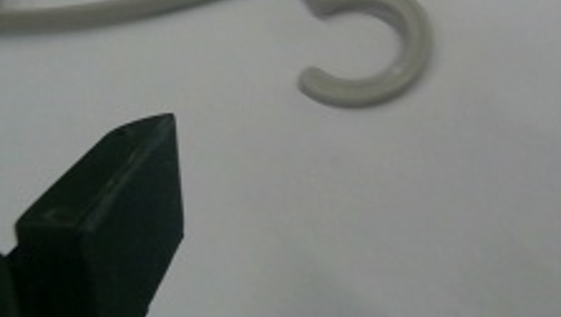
The spot at [16, 56] or the spot at [474, 116], which one's closer? Answer in JSON.
=> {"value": "spot at [474, 116]"}
camera-to-spot at [184, 114] minus camera-to-spot at [504, 184], in millimeters? Answer in JSON.
=> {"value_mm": 37}
Quick one: depth of the spot at [506, 202], in millimeters? Answer in JSON.
=> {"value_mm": 197}
From where the camera sits, does the spot at [179, 104] lie nearer than the spot at [516, 288]? Answer in JSON.
=> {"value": false}
Could you work out the distance between the spot at [504, 184] and the spot at [516, 288], in millimeters? Answer in JSON.
=> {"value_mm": 39}
Please determine how far apart the spot at [184, 114] and the spot at [474, 116] are. Answer in millimeters. Answer in JSON.
=> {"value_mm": 121}
